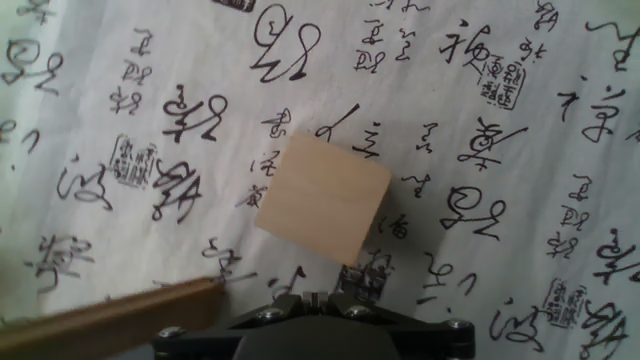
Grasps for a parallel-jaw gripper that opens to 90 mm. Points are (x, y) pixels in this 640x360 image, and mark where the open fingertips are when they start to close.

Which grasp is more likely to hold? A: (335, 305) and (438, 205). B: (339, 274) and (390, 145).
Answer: B

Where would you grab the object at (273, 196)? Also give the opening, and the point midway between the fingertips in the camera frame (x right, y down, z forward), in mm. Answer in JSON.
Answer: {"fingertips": [[260, 166], [384, 219]], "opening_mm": 84, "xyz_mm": [0, 11, 280]}

